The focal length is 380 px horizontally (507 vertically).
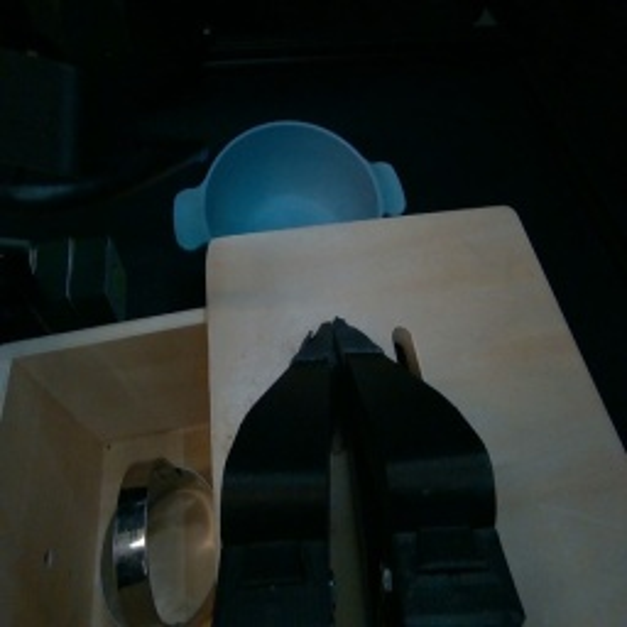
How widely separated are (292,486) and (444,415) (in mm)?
37

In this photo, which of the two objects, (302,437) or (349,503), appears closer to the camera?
(302,437)

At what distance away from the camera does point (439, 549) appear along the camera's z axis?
69mm

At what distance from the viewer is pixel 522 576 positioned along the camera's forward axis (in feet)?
0.388

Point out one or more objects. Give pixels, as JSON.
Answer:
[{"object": "box", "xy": [478, 319]}]

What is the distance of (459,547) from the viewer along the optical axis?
0.069 metres

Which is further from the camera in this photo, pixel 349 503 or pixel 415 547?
pixel 349 503

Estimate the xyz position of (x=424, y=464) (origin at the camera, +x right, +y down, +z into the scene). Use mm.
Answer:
(21, 21, 72)

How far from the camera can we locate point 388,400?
9.3cm

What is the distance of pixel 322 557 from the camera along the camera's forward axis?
69 millimetres

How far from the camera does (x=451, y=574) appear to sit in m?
0.066

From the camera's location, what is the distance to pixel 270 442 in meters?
0.079

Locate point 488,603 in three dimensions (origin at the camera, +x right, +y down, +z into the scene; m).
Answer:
(0.029, 0.036, 0.063)

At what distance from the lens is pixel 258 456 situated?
75 mm

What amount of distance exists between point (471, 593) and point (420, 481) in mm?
15

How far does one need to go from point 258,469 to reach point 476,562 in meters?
0.041

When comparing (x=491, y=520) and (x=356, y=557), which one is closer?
(x=491, y=520)
